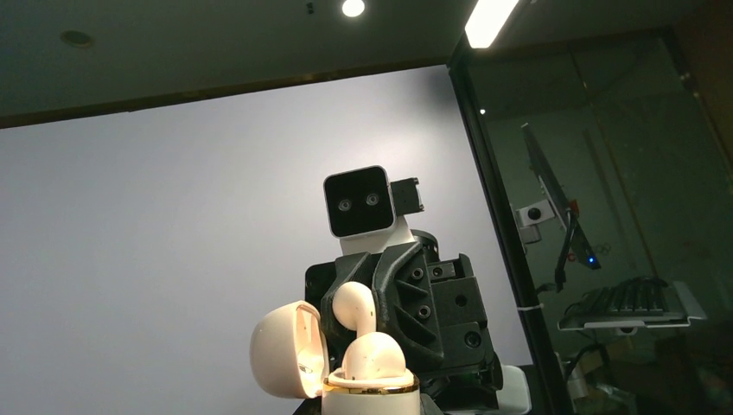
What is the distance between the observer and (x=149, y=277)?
2.057 feet

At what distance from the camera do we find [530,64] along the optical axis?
2.96 metres

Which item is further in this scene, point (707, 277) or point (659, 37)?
point (659, 37)

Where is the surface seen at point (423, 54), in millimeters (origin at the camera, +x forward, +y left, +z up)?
(2946, -426, 1221)

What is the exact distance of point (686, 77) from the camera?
9.937ft

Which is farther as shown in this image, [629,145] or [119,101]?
[629,145]

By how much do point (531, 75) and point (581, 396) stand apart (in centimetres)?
282.4

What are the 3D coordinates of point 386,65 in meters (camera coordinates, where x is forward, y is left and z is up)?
(2.919, -0.132, 1.127)

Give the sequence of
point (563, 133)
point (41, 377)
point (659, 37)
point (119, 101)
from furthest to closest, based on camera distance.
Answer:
1. point (659, 37)
2. point (563, 133)
3. point (119, 101)
4. point (41, 377)

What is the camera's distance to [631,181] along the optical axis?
108.14 inches

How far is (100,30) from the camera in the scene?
188.8cm

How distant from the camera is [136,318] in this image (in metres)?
0.61

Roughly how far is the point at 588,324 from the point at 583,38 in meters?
3.31

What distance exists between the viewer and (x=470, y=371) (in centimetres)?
18.6

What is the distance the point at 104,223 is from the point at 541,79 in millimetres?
3099

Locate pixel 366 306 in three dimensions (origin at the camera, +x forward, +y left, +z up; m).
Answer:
(0.130, 0.001, -0.033)

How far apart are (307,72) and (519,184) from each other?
173.1 cm

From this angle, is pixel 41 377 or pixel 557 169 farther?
pixel 557 169

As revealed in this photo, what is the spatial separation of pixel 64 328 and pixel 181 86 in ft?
7.46

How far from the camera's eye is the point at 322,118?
734 millimetres

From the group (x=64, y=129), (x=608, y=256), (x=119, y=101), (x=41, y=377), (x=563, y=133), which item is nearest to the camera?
(x=41, y=377)

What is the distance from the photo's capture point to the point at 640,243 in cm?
264.3

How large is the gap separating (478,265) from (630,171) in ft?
8.96
